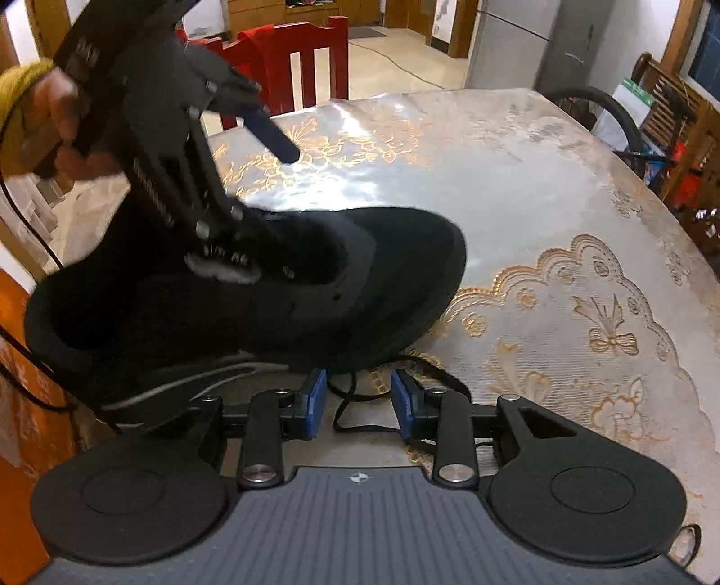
(1) how far is it the red chair located at [288, 67] to the surface at [297, 461]
a: 80.9 centimeters
b: 55.2 centimeters
c: 37.7 centimeters
Solution: a
(2) Find out if the red chair located at [288, 67] is farther than 130 centimeters from the camera
a: No
b: Yes
Solution: a
(3) Compute the depth of the surface at [367, 37] in camera coordinates.
a: 185.8 centimeters
b: 275.7 centimeters
c: 84.3 centimeters
d: 125.2 centimeters
Solution: b
(4) Distance of the surface at [488, 303] from the lens?
a: 17.9 centimeters
b: 25.6 centimeters
c: 52.6 centimeters
d: 36.7 centimeters
Solution: b
(5) How much distance separates the camera from the surface at [501, 377]?
a: 13.4 centimeters
b: 22.3 centimeters
Solution: b
(6) How far off is the surface at [301, 276] from whoever took this picture?
a: 133.4 centimeters
b: 66.9 centimeters
c: 16.8 centimeters
d: 33.5 centimeters
Solution: c
(7) How far from the surface at [325, 239] is the surface at [488, 303]?
a: 15.1 centimeters
b: 7.7 centimeters
Solution: a
